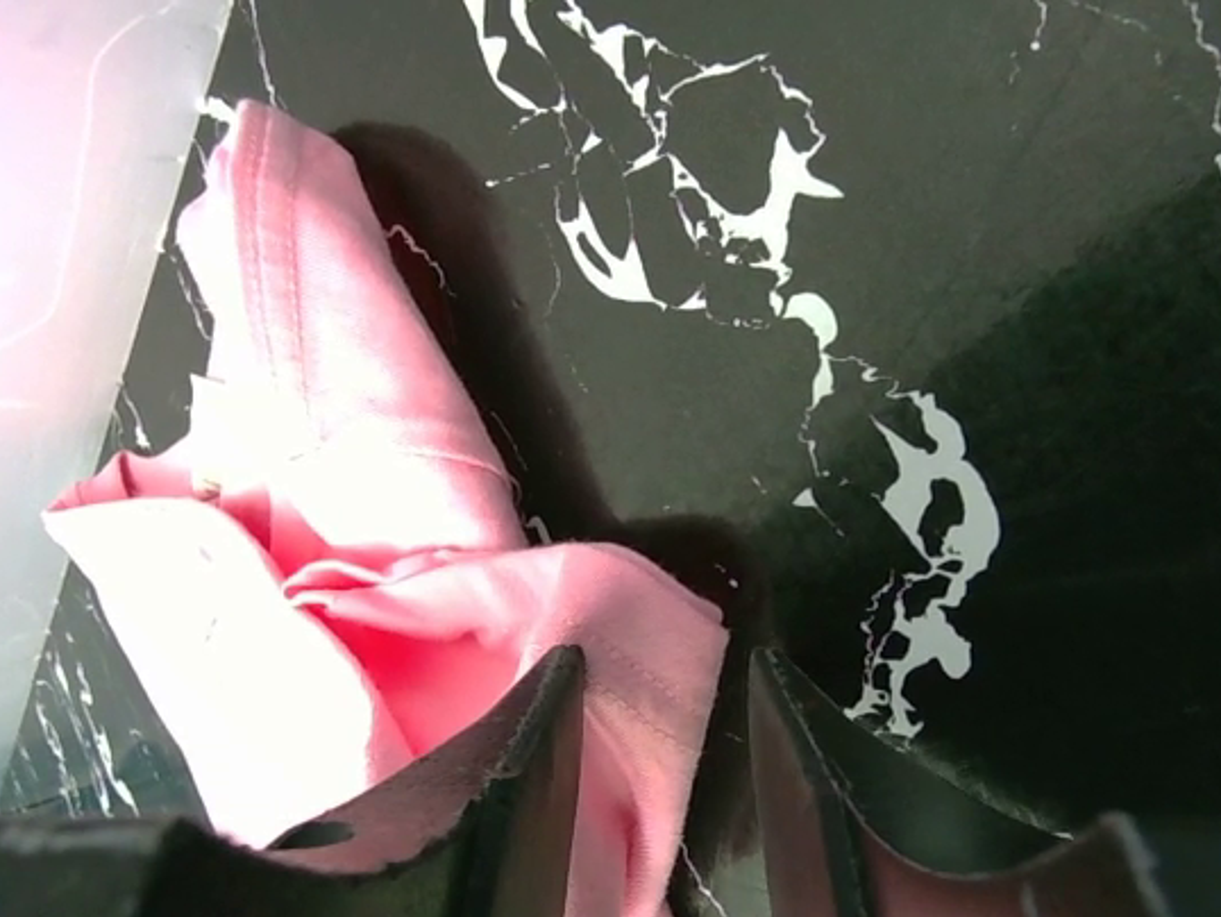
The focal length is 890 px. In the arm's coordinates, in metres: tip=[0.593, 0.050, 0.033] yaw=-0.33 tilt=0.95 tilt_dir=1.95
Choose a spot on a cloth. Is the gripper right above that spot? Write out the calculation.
Cloth: at (325, 589)
Going straight down, the gripper lands at: (684, 662)
Gap right in the image ≈ -0.088 m
Gap up in the image ≈ 0.003 m
Image right, in the arm's axes = (cos(yaw), sin(yaw)) = (cos(-0.33), sin(-0.33)) = (0.946, -0.324)
Image up, in the arm's axes = (-sin(yaw), cos(yaw)) = (0.324, 0.946)
Move = gap right · image right + gap up · image up = -0.088 · (0.946, -0.324) + 0.003 · (0.324, 0.946) = (-0.082, 0.031) m
New position = tip + move = (0.593, 0.050) + (-0.082, 0.031) = (0.511, 0.081) m
Length of the move = √((-0.082)² + 0.031²) = 0.088 m
Lined up (within 0.02 m)? 0.088 ≥ 0.02, so no
